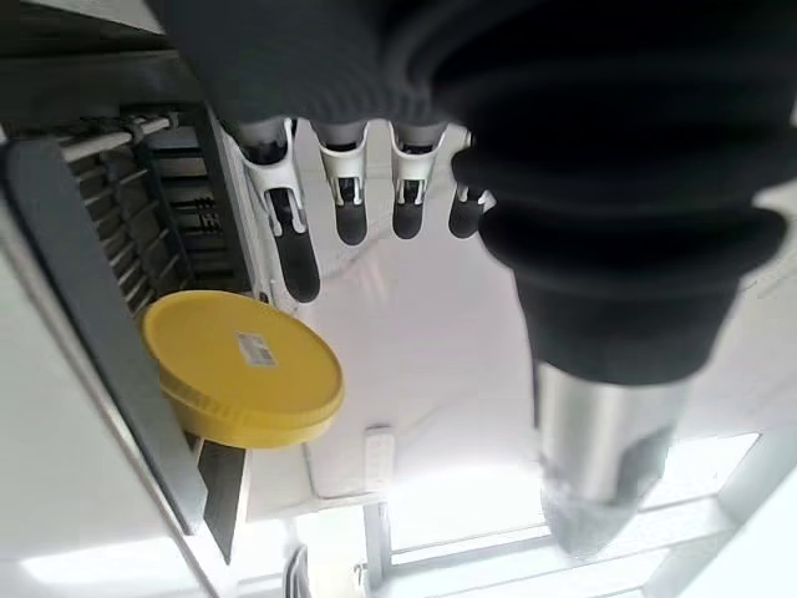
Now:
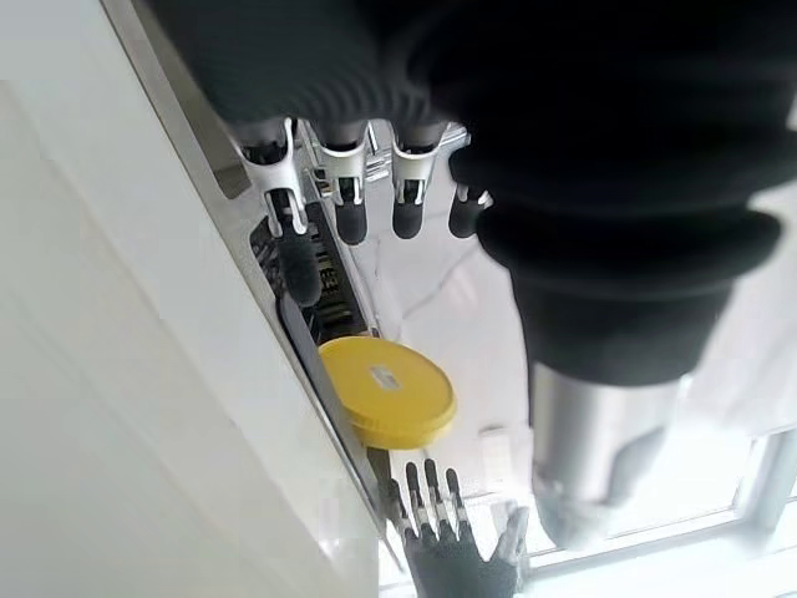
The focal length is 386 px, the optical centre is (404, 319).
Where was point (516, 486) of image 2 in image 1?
[394, 487]
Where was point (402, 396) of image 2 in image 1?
[275, 378]
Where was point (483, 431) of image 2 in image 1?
[369, 429]
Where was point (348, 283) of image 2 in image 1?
[234, 227]
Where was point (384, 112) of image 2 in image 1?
on the gripper
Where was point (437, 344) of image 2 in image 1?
[337, 326]
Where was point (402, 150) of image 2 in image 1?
on the gripper
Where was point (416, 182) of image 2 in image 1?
on the gripper
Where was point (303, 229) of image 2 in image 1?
on the gripper
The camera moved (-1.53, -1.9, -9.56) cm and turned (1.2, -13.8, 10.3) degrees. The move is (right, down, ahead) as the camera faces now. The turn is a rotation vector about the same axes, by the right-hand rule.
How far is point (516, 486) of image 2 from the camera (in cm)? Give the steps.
Match in image 1: (394, 487)
Lens distortion: small
With the camera's turn undone = (394, 487) rotated by (-1.2, 13.8, -10.3) degrees = (521, 493)
Parallax in y = 493 − 486 = 7 px, too small to triangulate
Estimated depth ≈ 113.4 cm
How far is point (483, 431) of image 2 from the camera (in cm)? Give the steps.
Match in image 1: (369, 429)
Lens distortion: small
With the camera's turn undone = (369, 429) rotated by (-1.2, 13.8, -10.3) degrees = (484, 435)
Parallax in y = 435 − 431 = 4 px, too small to triangulate
Estimated depth ≈ 101.0 cm
